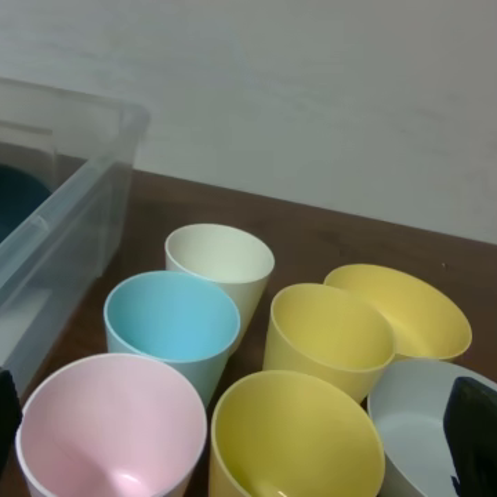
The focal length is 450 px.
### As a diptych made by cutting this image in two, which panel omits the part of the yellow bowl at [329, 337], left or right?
Left

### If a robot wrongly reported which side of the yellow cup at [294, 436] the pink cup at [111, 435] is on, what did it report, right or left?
Right

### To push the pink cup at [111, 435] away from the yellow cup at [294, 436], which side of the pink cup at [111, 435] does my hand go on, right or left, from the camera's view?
Right

